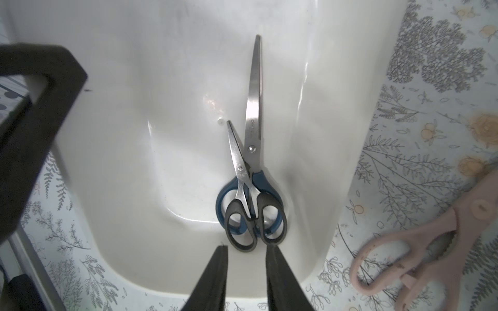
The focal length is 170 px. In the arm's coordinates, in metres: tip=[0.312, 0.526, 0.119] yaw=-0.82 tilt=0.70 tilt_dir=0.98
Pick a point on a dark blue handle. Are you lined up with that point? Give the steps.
Dark blue handle: at (237, 230)
Spot straight below the gripper: (261, 230)
Gap right in the picture ≈ -0.025 m
Gap up in the picture ≈ -0.002 m
Picture right, in the arm's axes = (cos(yaw), sin(yaw)) = (cos(-0.82), sin(-0.82)) = (0.682, -0.731)
Picture up, in the arm's axes = (-sin(yaw), cos(yaw)) = (0.731, 0.682)
Move = gap right × picture right + gap up × picture up = -0.025 × (0.682, -0.731) + (-0.002) × (0.731, 0.682) = (-0.019, 0.017) m
Target = tip + move = (0.312, 0.526) + (-0.019, 0.017) = (0.293, 0.543) m
Distance to move = √((-0.019)² + 0.017²) = 0.025 m
Lined up (within 0.02 m)? 0.025 ≥ 0.02, so no
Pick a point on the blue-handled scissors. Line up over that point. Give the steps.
Blue-handled scissors: at (251, 152)
Spot straight below the gripper: (261, 230)
Gap right in the picture ≈ -0.005 m
Gap up in the picture ≈ 0.064 m
Picture right, in the arm's axes = (cos(yaw), sin(yaw)) = (cos(-0.82), sin(-0.82)) = (0.682, -0.731)
Picture up, in the arm's axes = (-sin(yaw), cos(yaw)) = (0.731, 0.682)
Move = gap right × picture right + gap up × picture up = -0.005 × (0.682, -0.731) + 0.064 × (0.731, 0.682) = (0.043, 0.047) m
Target = tip + move = (0.312, 0.526) + (0.043, 0.047) = (0.355, 0.573) m
Distance to move = √(0.043² + 0.047²) = 0.064 m
Lined up to begin with (within 0.02 m)? 0.064 ≥ 0.02, so no
